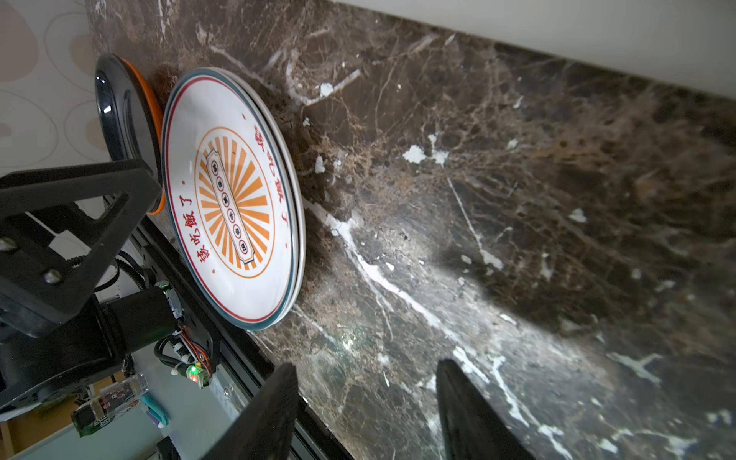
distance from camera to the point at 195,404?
About 412 mm from the camera.

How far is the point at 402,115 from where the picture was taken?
Estimated at 122 mm.

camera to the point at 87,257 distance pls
138 mm or so.

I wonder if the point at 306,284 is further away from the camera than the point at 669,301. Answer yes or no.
yes

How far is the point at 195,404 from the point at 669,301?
approx 555 mm

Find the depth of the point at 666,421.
The camera is 90 mm from the point at 666,421.

